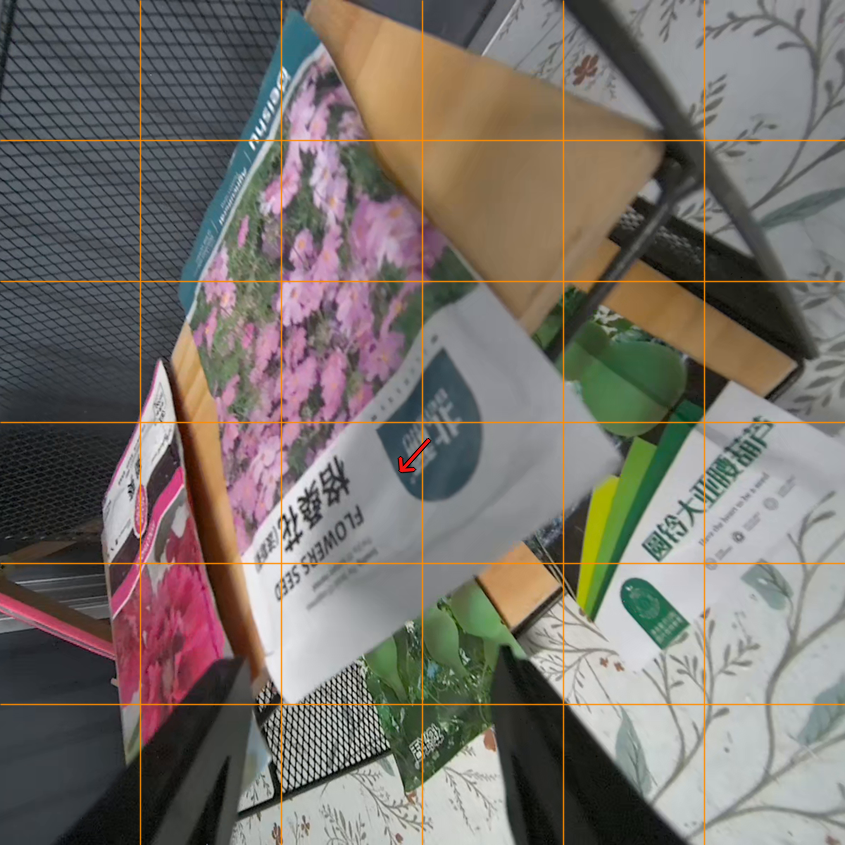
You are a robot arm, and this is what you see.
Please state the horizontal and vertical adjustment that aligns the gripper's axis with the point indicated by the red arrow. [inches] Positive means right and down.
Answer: +0.2, -1.2
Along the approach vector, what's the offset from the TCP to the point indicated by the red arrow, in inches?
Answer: 1.0
